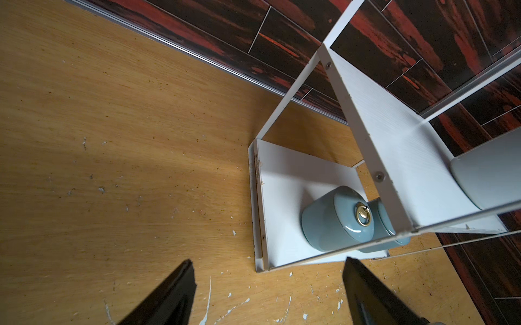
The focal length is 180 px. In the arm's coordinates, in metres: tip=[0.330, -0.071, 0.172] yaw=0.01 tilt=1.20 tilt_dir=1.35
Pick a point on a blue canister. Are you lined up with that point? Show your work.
Blue canister: at (335, 228)
Where the gripper would land if lowered vertically: (191, 294)
Offset right in the image ~ 0.138 m
Offset up in the image ~ 0.065 m
Image right, in the arm's axes = (cos(yaw), sin(yaw)) = (cos(0.01), sin(0.01)) = (1.000, 0.010)
Image up, in the arm's axes = (-sin(yaw), cos(yaw)) = (-0.010, 1.000)
Move = offset right * image right + offset up * image up = 0.138 * (1.000, 0.010) + 0.065 * (-0.010, 1.000) = (0.137, 0.066) m
New position = tip + move = (0.330, -0.071) + (0.137, 0.066) = (0.467, -0.005) m
Length of the move = sqrt(0.137**2 + 0.066**2) = 0.152 m
Lined up (within 0.02 m)? 0.152 >= 0.02, so no
